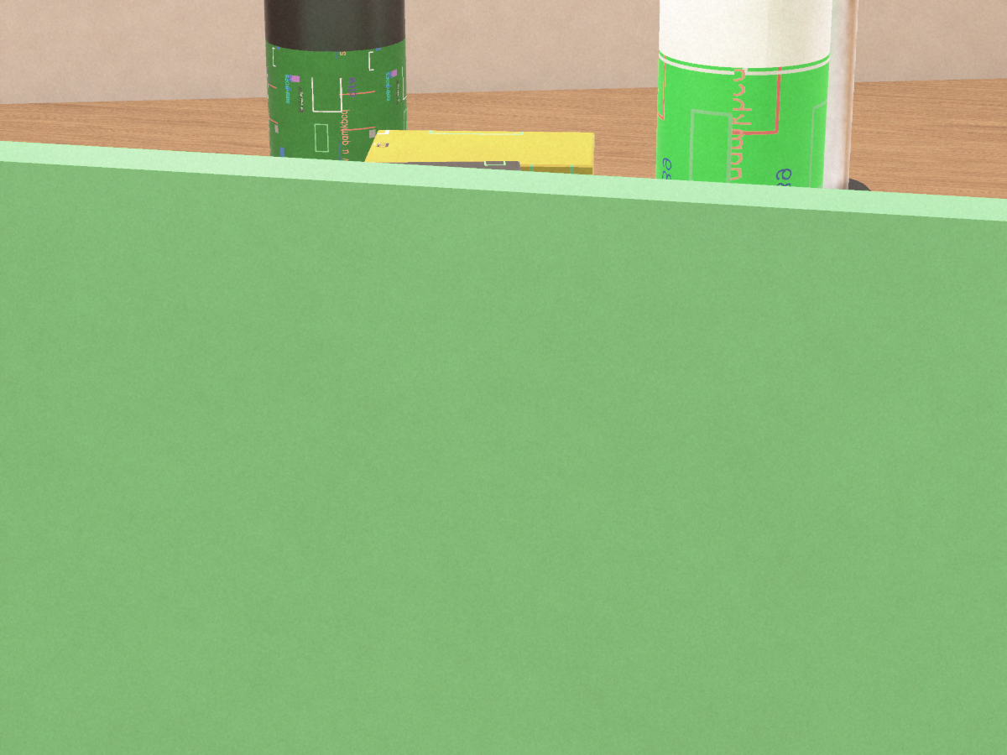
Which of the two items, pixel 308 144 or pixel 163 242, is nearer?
pixel 163 242

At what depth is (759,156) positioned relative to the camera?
110.7 cm

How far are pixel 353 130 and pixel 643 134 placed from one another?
3.108 metres

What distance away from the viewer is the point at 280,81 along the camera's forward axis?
117.0 cm

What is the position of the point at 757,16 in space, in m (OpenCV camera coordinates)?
(0.126, -0.179, 1.082)

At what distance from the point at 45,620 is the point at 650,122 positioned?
3769 millimetres

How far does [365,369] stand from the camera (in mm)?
576

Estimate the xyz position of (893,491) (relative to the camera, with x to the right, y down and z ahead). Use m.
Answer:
(0.099, 0.029, 0.554)

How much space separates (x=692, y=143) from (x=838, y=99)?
0.207 metres

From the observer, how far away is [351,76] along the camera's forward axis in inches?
45.60

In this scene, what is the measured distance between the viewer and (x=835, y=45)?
127.6 cm

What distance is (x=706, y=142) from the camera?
111.0 cm

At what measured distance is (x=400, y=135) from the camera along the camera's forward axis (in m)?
0.968

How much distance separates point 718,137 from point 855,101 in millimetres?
3477

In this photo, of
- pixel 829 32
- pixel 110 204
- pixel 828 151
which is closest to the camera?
pixel 110 204

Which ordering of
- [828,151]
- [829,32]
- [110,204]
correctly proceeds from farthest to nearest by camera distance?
[828,151], [829,32], [110,204]

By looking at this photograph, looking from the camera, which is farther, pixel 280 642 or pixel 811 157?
pixel 811 157

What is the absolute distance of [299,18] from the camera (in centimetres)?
115.0

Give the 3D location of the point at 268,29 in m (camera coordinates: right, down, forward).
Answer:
(-0.126, -0.186, 1.170)

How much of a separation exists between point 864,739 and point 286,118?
0.673 meters

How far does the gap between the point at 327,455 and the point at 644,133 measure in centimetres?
370.5

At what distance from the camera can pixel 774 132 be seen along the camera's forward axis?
110.4 centimetres
